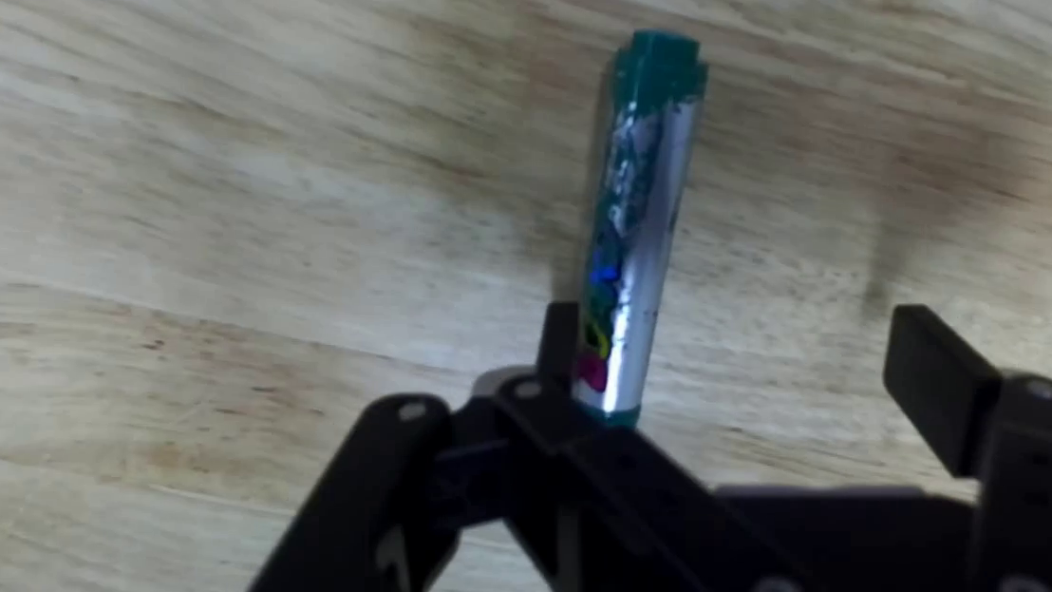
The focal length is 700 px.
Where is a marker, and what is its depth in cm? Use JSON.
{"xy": [656, 75], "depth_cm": 14.1}
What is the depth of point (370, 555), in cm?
8.3
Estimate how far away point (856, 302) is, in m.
0.180
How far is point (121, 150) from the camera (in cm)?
15.4
